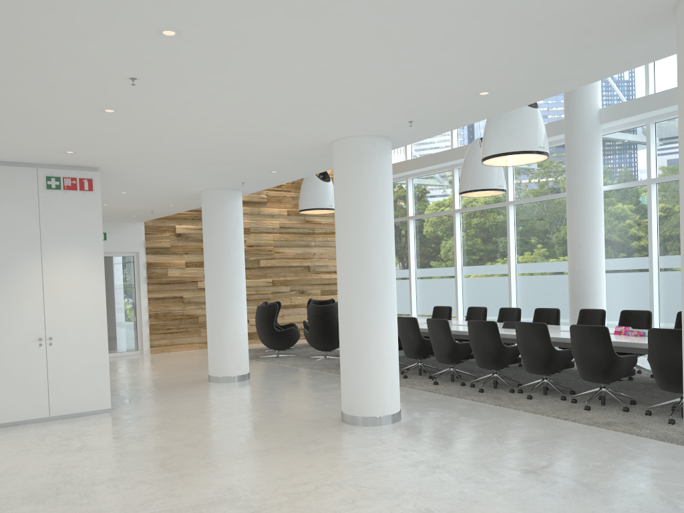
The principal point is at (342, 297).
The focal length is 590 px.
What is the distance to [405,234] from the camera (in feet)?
52.9

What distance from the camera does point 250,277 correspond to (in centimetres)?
1529

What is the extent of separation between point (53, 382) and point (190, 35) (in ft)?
16.8

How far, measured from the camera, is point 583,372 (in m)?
6.80

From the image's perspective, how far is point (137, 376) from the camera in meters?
10.5

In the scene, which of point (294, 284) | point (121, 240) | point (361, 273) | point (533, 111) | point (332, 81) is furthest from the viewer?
point (294, 284)

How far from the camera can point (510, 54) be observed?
411cm

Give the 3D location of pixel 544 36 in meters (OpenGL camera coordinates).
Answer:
(1.31, 1.68, -3.82)

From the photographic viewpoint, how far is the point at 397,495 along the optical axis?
14.1ft

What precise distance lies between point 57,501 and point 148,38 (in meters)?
3.35

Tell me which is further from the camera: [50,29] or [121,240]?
[121,240]

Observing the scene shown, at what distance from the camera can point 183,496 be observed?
4.44 meters

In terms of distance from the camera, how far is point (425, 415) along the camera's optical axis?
22.2 feet

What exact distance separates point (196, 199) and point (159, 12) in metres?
7.40

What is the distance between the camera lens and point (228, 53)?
392 cm

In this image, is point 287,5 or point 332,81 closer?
point 287,5

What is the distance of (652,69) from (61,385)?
432 inches

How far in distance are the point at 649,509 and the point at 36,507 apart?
4.27m

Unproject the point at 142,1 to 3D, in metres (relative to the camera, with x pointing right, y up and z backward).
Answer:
(-1.06, 1.58, -3.16)

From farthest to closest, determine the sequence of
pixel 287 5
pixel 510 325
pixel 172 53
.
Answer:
1. pixel 510 325
2. pixel 172 53
3. pixel 287 5

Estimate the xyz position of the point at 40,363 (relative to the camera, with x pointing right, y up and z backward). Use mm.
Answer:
(-3616, -785, -7102)

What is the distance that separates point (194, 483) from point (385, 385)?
2.39 meters

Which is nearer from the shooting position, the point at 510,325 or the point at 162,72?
the point at 162,72
